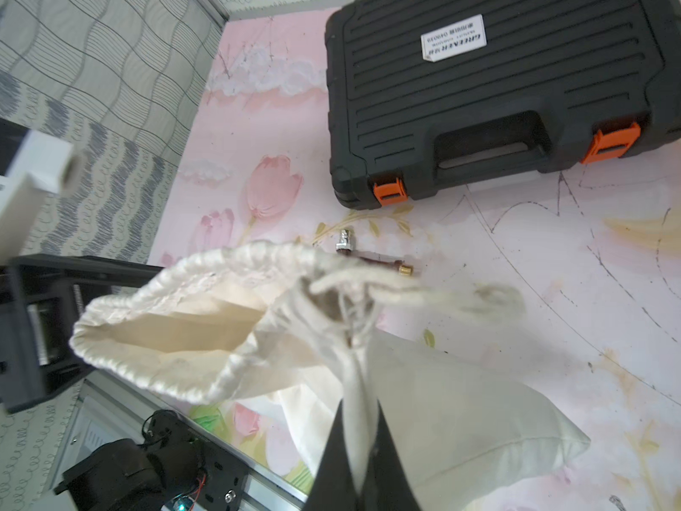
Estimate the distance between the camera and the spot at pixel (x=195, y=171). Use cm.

~58.1 centimetres

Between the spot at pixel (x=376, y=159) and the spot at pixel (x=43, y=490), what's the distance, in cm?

~80.6 centimetres

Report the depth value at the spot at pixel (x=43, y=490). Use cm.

~56.3 centimetres

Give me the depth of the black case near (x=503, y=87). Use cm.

~29.1 centimetres

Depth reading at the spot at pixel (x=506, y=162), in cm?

~30.4 centimetres

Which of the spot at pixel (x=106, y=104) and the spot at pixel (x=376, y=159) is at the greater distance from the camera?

The spot at pixel (x=106, y=104)

